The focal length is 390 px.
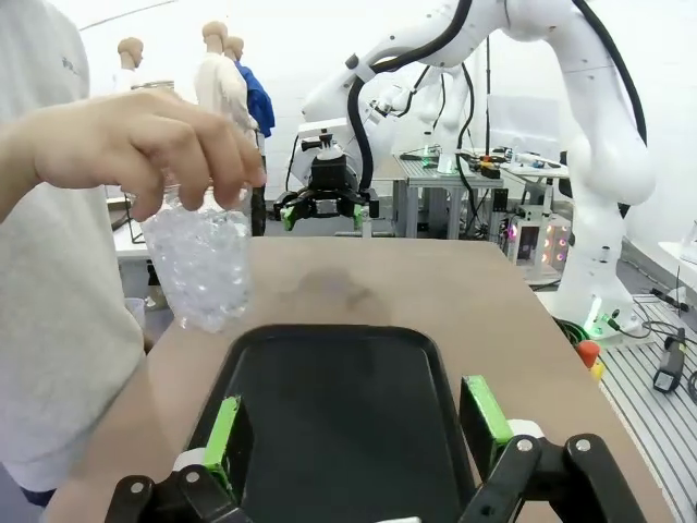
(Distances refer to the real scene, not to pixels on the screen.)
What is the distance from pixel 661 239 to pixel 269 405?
3.14 metres

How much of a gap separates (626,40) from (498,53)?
1.38 metres

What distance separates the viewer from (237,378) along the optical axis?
1.470 ft

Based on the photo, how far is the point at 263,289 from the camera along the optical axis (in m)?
0.66

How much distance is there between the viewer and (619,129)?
20.45 inches

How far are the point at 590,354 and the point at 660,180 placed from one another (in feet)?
8.87

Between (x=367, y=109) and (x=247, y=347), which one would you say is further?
(x=367, y=109)

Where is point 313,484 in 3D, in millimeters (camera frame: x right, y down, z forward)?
(-40, 181, 322)

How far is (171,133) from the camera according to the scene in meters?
0.19

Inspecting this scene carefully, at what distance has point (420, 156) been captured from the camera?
2.91 meters

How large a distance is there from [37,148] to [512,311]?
62.3 centimetres

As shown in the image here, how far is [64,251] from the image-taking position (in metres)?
0.33

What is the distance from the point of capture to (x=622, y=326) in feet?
2.33

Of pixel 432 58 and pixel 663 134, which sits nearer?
pixel 432 58

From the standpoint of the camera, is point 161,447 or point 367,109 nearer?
point 161,447

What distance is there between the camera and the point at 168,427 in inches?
14.59

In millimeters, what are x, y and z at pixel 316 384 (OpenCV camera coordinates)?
(-48, 116, 445)

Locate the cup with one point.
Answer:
(202, 267)
